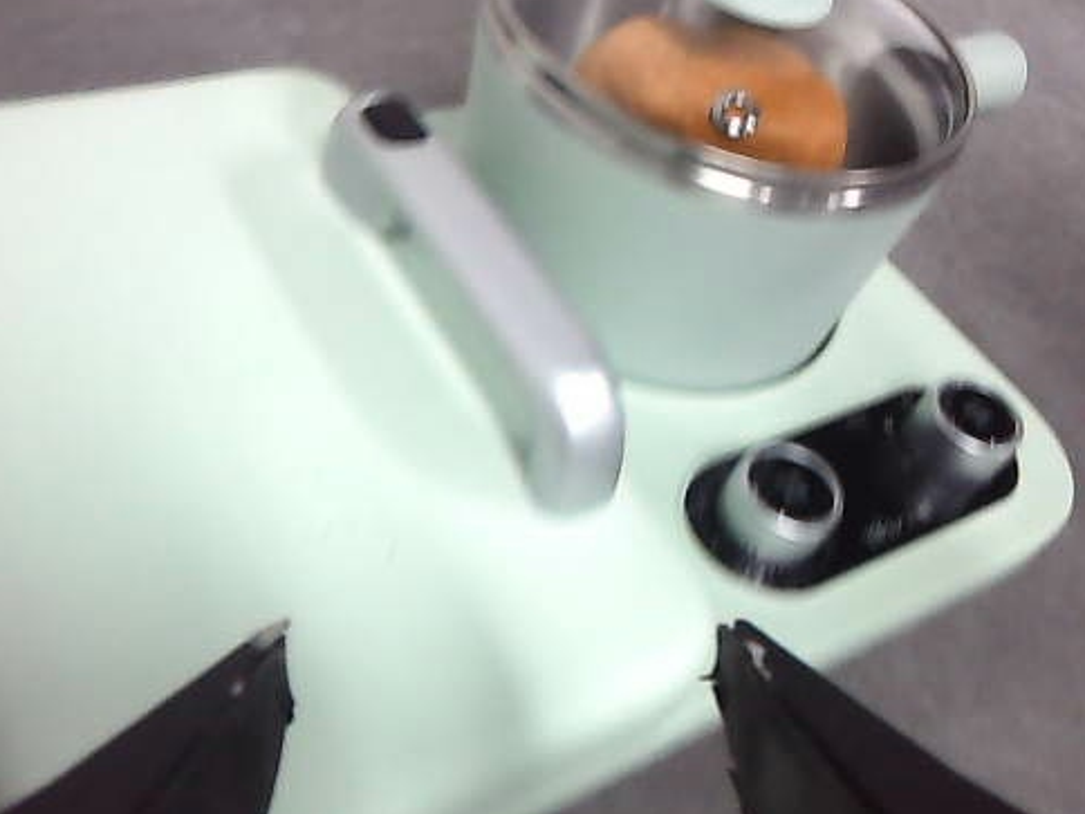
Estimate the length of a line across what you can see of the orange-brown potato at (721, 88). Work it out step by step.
Real span ≈ 8.6 cm
Edge pixels: (581, 53), (846, 119)
Span in the image = √((846 - 581)² + (119 - 53)²) = 273 px
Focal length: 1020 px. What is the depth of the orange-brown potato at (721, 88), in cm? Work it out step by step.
Distance = focal length · real span / span in the image = 1020 · 8.6 / 273 = 32.1 cm
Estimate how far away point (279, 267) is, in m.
0.297
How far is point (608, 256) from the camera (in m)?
0.304
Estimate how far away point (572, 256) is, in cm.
31.2
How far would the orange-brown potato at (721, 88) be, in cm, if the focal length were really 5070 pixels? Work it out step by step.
Distance = focal length · real span / span in the image = 5070 · 8.6 / 273 = 159.7 cm
